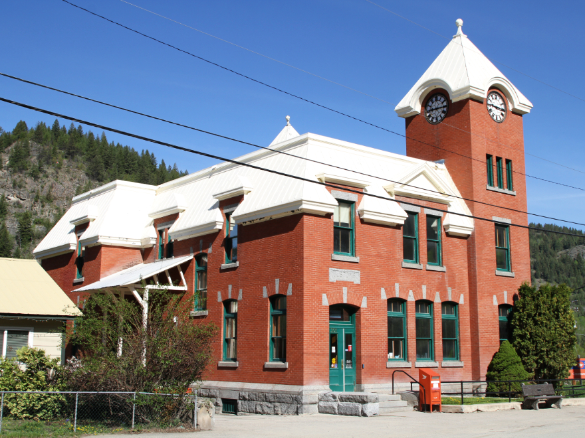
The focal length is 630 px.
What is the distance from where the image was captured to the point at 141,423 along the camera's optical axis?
50.3 ft

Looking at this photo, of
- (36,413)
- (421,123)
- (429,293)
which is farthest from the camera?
(421,123)

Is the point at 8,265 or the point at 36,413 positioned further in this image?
the point at 8,265

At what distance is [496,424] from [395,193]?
9.91m

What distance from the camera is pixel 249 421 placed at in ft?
58.5

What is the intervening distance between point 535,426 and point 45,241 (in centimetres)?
2745

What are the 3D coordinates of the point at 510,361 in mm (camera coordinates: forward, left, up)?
(23586, -8188, -5346)

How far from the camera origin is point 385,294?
22.7 meters

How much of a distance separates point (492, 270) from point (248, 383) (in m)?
11.0

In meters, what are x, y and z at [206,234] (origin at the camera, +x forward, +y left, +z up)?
(25.78, 3.50, -0.64)

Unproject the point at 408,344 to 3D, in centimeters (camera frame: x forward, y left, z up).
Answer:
(2307, -425, -461)

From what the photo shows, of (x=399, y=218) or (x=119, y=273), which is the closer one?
(x=399, y=218)

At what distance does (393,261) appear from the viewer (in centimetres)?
2319

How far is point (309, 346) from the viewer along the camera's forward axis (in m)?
20.4

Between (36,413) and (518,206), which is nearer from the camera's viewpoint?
(36,413)

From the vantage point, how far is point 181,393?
15.7m

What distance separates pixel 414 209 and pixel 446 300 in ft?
12.4

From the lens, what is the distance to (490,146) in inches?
1063

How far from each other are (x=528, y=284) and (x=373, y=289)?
25.6 ft

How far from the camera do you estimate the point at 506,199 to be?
2715cm

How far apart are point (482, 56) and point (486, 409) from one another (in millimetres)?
16718

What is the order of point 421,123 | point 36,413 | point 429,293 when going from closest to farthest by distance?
point 36,413 → point 429,293 → point 421,123

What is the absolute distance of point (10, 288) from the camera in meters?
21.0
